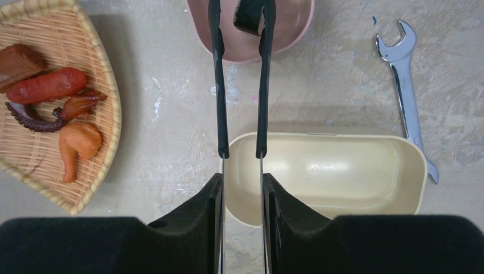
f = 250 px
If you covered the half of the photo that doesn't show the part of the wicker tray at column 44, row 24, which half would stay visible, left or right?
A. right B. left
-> B
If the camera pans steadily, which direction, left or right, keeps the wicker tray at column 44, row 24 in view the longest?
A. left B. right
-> A
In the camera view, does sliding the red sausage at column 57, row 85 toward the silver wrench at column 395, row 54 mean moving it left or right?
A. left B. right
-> B
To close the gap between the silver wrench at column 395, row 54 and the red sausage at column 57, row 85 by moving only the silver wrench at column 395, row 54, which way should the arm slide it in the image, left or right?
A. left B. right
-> A
